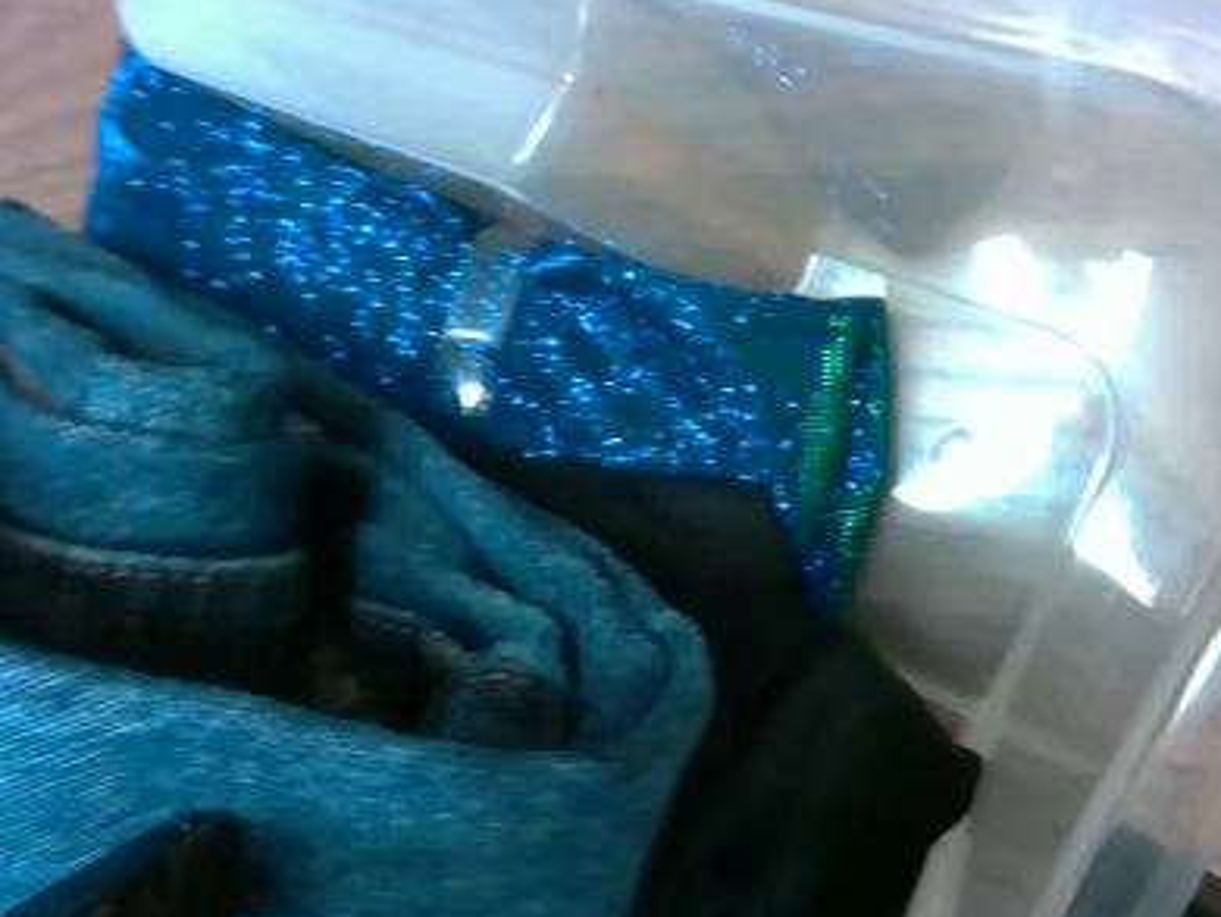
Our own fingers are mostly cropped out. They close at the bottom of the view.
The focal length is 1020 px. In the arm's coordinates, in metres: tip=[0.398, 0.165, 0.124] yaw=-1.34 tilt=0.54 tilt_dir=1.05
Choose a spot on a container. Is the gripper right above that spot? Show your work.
Container: pixel (1163, 571)
Where the gripper would land: (896, 631)
Offset right in the image ≈ 0.049 m
Offset up in the image ≈ 0.016 m
Image right, in the arm's axes = (cos(yaw), sin(yaw)) = (cos(-1.34), sin(-1.34)) = (0.229, -0.973)
Image up, in the arm's axes = (-sin(yaw), cos(yaw)) = (0.973, 0.229)
Move = offset right × image right + offset up × image up = 0.049 × (0.229, -0.973) + 0.016 × (0.973, 0.229) = (0.027, -0.044) m
New position = tip + move = (0.398, 0.165) + (0.027, -0.044) = (0.425, 0.121) m
Distance to move = √(0.027² + (-0.044)²) = 0.052 m
Lined up (within 0.02 m)? 0.052 ≥ 0.02, so no
